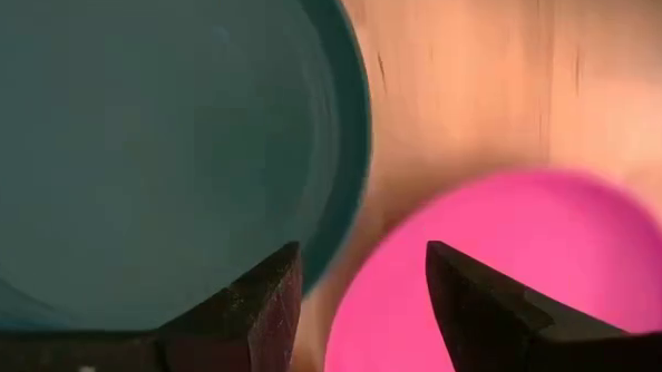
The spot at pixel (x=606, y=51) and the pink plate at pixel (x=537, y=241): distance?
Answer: 102 millimetres
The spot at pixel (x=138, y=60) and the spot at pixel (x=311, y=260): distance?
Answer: 119 millimetres
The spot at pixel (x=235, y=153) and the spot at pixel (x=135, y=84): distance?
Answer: 51 millimetres
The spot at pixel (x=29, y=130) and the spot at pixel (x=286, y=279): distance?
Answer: 147 millimetres
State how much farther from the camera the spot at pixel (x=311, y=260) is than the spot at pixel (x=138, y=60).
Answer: 27 millimetres
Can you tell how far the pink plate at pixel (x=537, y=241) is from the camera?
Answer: 195 millimetres
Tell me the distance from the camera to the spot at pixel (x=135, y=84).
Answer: 157 millimetres
